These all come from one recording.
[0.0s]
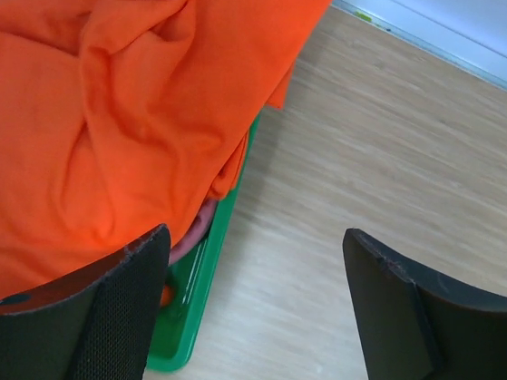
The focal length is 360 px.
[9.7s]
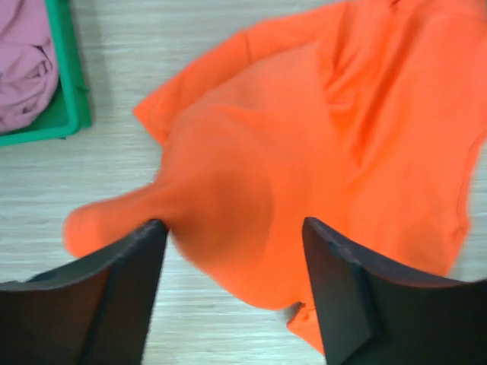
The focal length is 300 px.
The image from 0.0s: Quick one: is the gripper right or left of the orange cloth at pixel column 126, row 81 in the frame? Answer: right
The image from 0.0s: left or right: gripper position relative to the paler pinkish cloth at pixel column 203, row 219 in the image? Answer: right
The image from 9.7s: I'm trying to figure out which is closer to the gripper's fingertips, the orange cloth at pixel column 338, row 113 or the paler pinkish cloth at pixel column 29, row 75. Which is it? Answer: the orange cloth
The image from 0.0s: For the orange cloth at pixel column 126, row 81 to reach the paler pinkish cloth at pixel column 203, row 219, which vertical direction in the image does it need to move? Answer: down
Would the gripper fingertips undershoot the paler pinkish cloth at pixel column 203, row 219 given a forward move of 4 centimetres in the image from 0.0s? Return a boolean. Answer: true
